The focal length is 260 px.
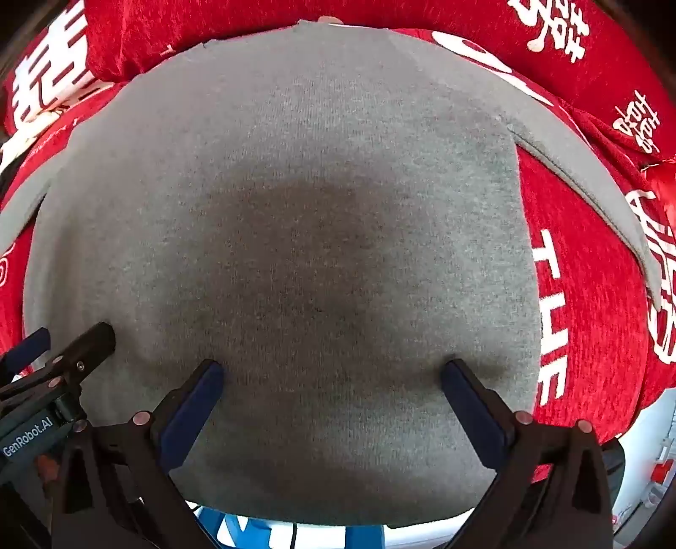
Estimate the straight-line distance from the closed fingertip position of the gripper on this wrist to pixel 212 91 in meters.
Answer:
0.199

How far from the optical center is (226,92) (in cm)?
13.1

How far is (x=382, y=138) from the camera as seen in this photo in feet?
0.395

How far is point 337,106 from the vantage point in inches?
4.87

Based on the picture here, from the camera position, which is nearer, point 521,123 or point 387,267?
point 387,267

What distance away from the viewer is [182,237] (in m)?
0.112

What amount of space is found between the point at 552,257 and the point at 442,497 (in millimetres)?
147

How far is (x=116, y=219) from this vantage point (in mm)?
115

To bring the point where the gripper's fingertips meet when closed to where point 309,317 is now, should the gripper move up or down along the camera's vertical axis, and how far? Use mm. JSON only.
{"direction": "up", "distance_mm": 24}

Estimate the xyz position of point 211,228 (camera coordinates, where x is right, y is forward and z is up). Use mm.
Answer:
(-57, 112, 28)

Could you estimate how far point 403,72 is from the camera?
0.131 metres

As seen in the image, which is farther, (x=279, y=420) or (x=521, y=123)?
(x=521, y=123)

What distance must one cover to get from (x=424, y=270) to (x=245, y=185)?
0.093 m

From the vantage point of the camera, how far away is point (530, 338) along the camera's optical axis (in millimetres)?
101

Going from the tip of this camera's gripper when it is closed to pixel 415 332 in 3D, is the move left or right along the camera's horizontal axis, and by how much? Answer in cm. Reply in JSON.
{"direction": "right", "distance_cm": 3.4}

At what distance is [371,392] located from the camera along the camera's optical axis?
3.89 inches

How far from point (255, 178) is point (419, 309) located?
0.098 metres

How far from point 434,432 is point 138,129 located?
27.0 centimetres

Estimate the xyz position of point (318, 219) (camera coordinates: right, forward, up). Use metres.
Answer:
(-0.006, 0.112, 0.030)

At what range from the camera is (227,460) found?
9.4cm

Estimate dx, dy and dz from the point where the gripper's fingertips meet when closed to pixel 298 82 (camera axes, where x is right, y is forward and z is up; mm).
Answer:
(-23, 1, 170)

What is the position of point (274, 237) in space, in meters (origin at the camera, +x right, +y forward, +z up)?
(-0.025, 0.111, 0.022)

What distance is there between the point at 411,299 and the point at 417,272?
12 mm

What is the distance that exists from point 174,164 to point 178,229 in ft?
0.153
